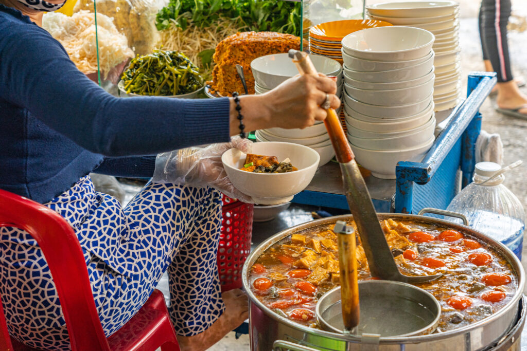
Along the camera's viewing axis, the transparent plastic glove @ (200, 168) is 1.43m out.
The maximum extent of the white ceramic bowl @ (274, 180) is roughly 0.15m.
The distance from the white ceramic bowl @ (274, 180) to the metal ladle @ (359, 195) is 0.21m.
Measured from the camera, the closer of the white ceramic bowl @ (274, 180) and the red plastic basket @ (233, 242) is the white ceramic bowl.
